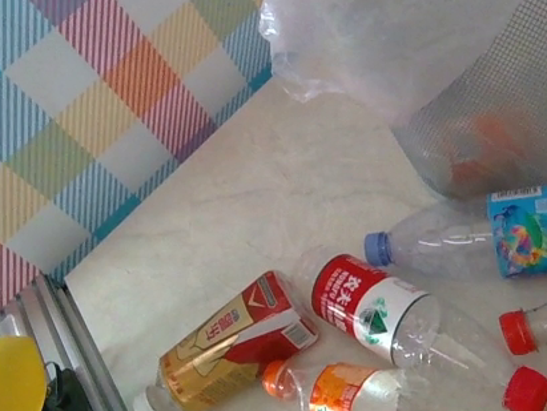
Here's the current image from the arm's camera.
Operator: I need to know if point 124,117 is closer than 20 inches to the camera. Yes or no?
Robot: no
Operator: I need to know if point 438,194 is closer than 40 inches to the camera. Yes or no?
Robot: yes
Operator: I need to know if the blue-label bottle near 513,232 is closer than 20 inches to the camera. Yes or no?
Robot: yes
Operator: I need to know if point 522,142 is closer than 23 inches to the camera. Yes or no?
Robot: yes
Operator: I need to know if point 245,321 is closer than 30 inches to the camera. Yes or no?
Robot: yes
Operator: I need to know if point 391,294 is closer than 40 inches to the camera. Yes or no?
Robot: yes
